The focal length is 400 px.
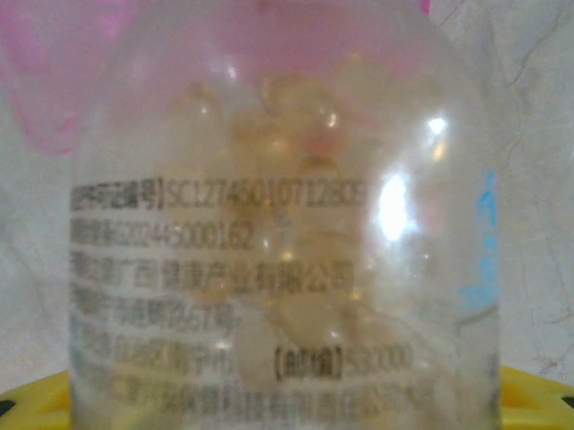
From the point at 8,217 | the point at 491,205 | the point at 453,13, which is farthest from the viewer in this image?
the point at 8,217

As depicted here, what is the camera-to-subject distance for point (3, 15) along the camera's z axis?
10.6cm

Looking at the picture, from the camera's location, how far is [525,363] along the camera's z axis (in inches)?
5.07

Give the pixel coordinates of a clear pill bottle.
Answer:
(289, 217)

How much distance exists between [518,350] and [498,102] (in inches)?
3.28

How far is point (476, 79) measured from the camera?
8.5 cm

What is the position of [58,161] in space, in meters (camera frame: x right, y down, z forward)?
(-0.078, -0.018, 0.132)

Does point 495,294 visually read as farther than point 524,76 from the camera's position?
Yes

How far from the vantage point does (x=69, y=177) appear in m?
0.135

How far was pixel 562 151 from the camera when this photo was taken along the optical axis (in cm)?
8.9

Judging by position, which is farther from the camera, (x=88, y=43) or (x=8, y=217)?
(x=8, y=217)

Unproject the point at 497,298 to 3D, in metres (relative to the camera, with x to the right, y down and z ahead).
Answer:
(0.060, 0.024, 0.114)

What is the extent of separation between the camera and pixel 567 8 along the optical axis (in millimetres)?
74

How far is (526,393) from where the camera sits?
0.064m

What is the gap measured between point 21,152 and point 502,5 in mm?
147

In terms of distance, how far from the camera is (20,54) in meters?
0.112

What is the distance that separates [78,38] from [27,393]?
8.8cm
